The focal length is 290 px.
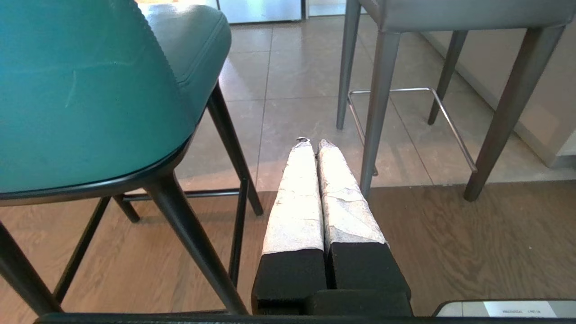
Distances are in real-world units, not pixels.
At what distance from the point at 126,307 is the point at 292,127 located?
0.864 metres

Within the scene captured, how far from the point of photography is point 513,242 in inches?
32.18

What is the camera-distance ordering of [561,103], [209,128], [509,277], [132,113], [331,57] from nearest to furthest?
1. [132,113]
2. [509,277]
3. [561,103]
4. [209,128]
5. [331,57]

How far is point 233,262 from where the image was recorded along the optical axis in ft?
2.013

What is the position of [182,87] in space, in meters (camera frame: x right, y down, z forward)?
(-0.116, -0.086, 0.315)

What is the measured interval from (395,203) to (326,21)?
1774mm

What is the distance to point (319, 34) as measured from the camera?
2.032 m

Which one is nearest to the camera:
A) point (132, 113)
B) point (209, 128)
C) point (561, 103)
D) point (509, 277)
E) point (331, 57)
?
point (132, 113)

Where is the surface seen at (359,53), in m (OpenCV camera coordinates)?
(0.430, -0.697, 1.797)

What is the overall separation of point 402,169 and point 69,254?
1.110 metres

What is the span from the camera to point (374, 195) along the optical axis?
96.9 centimetres

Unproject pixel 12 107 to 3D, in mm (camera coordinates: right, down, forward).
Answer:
(-201, -43, 208)

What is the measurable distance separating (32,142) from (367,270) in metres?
0.287

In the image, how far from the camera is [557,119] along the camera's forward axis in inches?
35.62

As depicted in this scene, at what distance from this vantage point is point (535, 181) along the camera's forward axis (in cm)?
97.0

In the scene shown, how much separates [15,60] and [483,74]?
1.500 m

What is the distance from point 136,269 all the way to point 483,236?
1.000 m

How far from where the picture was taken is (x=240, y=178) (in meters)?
0.770

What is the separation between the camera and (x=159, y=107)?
0.274m

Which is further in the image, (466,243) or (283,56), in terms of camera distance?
(283,56)

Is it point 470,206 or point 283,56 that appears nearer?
point 470,206

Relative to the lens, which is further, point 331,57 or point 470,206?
point 331,57

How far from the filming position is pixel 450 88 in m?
1.424
